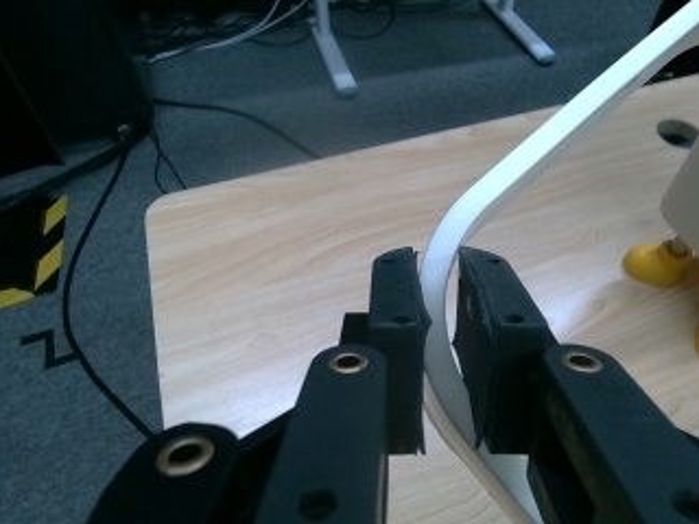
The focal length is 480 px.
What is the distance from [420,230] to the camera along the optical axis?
1.378 feet

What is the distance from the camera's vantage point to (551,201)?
1.423 ft

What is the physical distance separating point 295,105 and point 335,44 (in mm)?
329

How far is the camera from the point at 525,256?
0.399 meters

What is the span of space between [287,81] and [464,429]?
5.557 feet

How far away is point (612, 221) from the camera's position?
41.6 centimetres

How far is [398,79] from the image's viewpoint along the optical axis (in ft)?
5.336

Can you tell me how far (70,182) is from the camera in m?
1.370

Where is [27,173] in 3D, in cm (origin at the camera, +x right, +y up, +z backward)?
(-85.3, 23.5, -133.3)

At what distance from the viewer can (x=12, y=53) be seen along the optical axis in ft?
3.734

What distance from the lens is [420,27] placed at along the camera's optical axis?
6.016ft

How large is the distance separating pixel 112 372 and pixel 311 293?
0.809m

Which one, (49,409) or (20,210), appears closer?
(49,409)

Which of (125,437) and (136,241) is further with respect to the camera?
(136,241)

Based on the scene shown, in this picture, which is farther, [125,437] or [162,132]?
[162,132]

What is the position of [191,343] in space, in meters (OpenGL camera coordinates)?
(-0.118, -0.062, -0.367)

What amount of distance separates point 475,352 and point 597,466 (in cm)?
3.6

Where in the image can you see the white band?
(494, 206)
